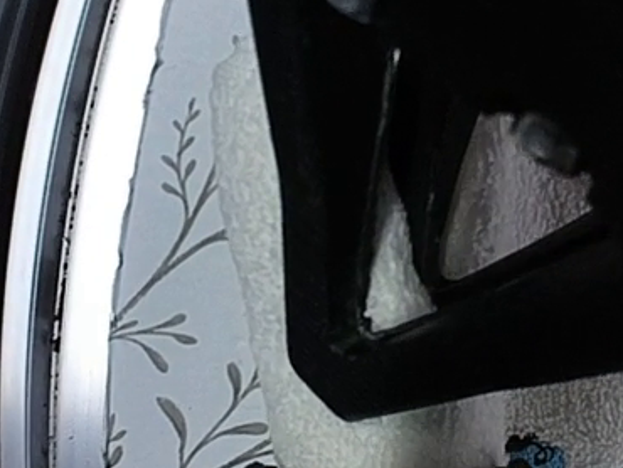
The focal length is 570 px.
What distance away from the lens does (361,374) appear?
0.260ft

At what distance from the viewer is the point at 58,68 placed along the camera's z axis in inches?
5.25

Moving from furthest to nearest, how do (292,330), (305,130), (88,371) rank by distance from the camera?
(88,371) > (292,330) > (305,130)

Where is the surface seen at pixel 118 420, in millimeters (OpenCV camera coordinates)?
(-45, 43, 122)

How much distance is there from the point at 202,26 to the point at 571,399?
0.115m

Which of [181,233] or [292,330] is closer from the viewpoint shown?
[292,330]

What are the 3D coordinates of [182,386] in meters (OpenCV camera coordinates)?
(-0.029, 0.034, 0.122)

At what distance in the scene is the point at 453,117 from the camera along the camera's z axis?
0.084m

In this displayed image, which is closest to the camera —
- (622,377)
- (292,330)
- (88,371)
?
(292,330)

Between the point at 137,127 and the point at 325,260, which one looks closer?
the point at 325,260

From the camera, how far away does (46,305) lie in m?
0.139

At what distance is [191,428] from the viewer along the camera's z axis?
12.3 cm

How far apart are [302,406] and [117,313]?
0.049m

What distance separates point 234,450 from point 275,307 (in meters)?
0.041

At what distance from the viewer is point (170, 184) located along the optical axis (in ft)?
0.394

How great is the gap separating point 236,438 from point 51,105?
9.2 cm

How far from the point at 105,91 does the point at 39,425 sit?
0.091m

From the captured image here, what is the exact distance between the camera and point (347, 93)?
0.203ft

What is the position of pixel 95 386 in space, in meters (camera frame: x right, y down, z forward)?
(-0.054, 0.038, 0.134)

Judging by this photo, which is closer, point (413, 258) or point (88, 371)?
point (413, 258)

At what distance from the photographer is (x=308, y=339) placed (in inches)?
3.37

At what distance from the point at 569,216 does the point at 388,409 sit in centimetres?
6.8

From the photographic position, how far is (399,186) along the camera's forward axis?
88mm
